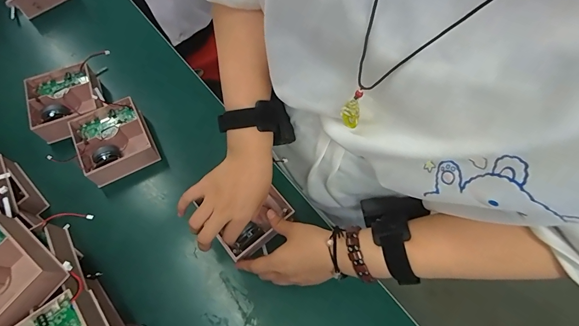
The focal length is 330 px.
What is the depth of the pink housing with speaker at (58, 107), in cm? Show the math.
Endpoints: (27, 116), (103, 94)
Real size ≈ 12.9 cm
Size in pixels = sqrt((103 - 27)^2 + (116 - 94)^2) = 79 px
Distance = focal length * real size / size in pixels = 330 * 12.9 / 79 = 53.9 cm
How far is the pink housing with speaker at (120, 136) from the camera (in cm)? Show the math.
Endpoints: (77, 158), (147, 126)
Real size ≈ 12.0 cm
Size in pixels = sqrt((147 - 77)^2 + (158 - 126)^2) = 77 px
Distance = focal length * real size / size in pixels = 330 * 12.0 / 77 = 51.4 cm
